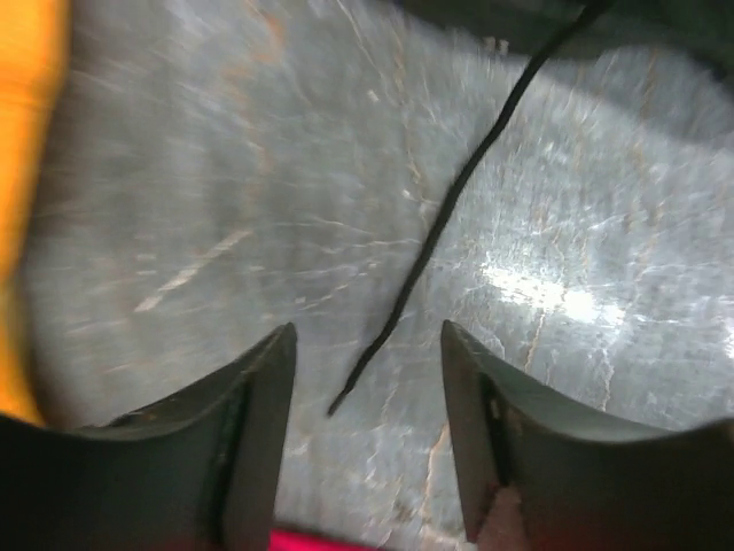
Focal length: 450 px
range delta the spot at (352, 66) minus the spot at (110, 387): -0.051 meters.
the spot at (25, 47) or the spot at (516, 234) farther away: The spot at (516, 234).
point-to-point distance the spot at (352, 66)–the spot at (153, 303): 0.137 meters.
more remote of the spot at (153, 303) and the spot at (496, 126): The spot at (153, 303).
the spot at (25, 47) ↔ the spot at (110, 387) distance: 0.154 meters.
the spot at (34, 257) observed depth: 0.207 meters.
